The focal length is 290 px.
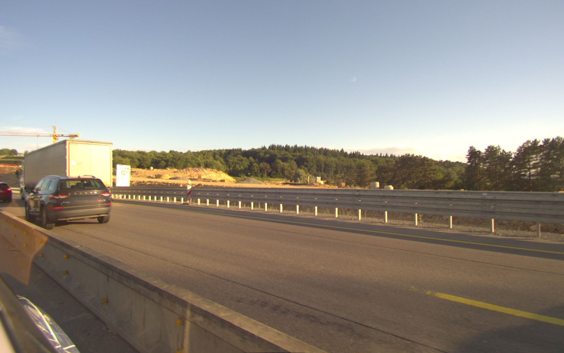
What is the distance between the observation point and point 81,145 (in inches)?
672

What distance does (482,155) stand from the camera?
256ft

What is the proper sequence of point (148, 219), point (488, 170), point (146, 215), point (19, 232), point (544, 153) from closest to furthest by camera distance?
point (19, 232) → point (148, 219) → point (146, 215) → point (544, 153) → point (488, 170)

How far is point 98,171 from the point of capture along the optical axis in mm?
17648

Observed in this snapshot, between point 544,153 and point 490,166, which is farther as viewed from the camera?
point 490,166

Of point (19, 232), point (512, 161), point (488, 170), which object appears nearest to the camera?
point (19, 232)

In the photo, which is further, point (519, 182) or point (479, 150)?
point (479, 150)

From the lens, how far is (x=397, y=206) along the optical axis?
9.78m

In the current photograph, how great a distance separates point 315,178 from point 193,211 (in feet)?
154

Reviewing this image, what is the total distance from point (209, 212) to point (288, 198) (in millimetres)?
3803

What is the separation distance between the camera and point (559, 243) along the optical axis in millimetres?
6499

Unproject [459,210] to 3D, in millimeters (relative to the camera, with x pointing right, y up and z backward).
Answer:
(5289, -988, -8511)

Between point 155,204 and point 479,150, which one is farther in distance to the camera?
point 479,150

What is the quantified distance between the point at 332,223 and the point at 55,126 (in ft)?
53.0

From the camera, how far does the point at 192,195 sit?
60.6 ft

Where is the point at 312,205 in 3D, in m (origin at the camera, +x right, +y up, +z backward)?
(1.45, -1.19, -12.14)

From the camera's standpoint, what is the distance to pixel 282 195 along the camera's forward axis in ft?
44.0

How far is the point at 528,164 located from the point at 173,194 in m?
79.6

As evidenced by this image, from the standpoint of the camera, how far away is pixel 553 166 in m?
60.9

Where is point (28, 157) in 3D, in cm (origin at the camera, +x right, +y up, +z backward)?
(-2150, 153, -2530)

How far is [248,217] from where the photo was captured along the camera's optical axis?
11.4m

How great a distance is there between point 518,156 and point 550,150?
5.59 m

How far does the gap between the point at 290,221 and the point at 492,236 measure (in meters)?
5.80
